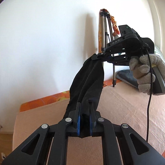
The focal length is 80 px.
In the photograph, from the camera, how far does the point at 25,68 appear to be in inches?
12.68

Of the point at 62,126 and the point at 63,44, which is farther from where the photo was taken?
the point at 63,44

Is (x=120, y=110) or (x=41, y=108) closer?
(x=120, y=110)

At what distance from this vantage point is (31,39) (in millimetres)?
272

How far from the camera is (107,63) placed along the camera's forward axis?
51.7 cm

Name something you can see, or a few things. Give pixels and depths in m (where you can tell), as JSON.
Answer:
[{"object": "tripod", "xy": [106, 42]}, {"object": "pink-covered bed", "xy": [121, 101], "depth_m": 0.355}, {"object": "black pants", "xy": [88, 81]}, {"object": "folded grey garment", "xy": [125, 75], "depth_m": 0.489}]

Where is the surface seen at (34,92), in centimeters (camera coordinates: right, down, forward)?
(-28.1, 5.5, 39.5)

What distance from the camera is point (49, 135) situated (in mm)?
58

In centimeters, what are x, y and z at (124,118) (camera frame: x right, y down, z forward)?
(17.1, 14.6, 26.2)

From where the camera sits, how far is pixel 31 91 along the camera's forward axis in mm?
383

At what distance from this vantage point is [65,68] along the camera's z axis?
0.416m

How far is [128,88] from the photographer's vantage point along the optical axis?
45.3 centimetres

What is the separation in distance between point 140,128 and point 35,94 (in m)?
0.551

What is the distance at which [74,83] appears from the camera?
20.2 cm

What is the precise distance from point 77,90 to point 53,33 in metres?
0.313

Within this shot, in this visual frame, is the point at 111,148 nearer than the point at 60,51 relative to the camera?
Yes

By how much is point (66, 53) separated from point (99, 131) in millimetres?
391

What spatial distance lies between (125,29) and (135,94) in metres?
0.397
